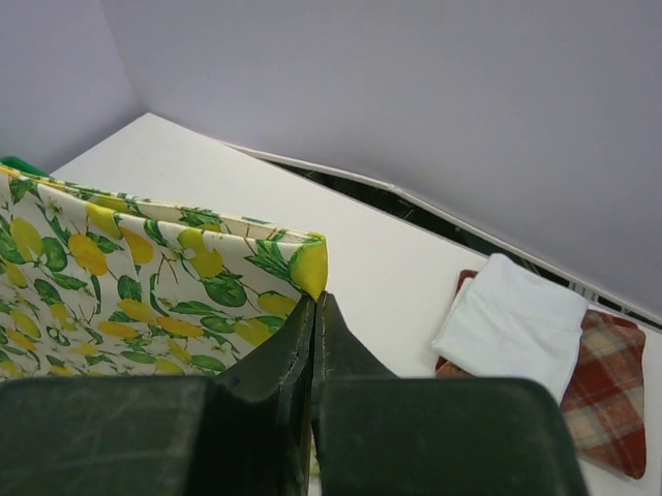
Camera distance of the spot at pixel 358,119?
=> about 66.2cm
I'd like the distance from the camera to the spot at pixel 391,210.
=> about 78.1cm
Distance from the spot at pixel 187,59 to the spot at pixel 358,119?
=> about 35.4cm
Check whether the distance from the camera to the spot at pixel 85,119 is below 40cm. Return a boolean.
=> false
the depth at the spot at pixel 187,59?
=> about 75.3cm
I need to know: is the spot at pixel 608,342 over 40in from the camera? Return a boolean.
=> false
